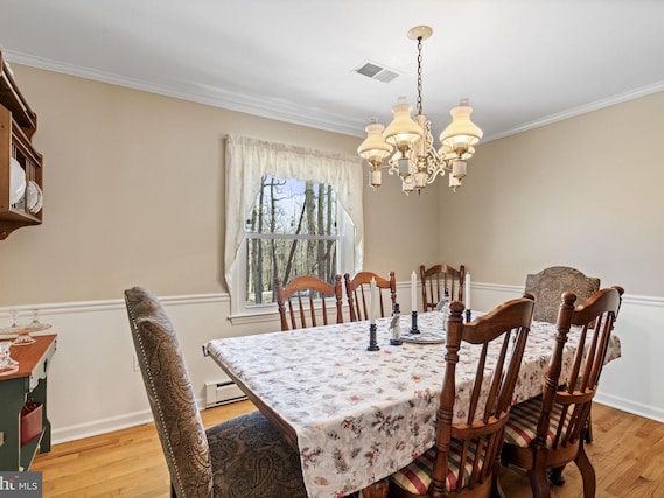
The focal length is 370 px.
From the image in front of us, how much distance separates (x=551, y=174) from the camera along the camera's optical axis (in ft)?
10.6

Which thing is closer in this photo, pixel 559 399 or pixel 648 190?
pixel 559 399

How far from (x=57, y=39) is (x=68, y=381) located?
2.07 meters

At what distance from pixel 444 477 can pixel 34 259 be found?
2557 mm

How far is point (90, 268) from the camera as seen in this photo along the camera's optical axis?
7.98 feet

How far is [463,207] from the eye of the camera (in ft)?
13.1

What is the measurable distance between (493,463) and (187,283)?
2.27 meters

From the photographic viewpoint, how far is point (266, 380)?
134cm

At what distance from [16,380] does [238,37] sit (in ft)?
6.57

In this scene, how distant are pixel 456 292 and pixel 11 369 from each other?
140 inches

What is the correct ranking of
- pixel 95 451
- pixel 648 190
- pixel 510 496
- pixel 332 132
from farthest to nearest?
pixel 332 132 → pixel 648 190 → pixel 95 451 → pixel 510 496

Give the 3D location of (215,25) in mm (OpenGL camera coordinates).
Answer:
(-630, 1212, -1983)

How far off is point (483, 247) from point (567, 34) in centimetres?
214

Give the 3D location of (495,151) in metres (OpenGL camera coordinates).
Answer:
(1.66, 0.99, -3.70)

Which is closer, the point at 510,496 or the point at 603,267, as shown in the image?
the point at 510,496

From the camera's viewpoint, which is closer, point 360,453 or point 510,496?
point 360,453

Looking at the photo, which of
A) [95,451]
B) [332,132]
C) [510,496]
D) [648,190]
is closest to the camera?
[510,496]

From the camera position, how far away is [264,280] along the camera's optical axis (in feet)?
10.3

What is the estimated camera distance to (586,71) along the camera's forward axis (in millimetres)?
2441

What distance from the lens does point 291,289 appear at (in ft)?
7.45

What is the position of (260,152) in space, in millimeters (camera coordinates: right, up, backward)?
(-580, 791, -2993)

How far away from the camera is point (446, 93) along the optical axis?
2.79 m

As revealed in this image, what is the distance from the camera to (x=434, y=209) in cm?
422
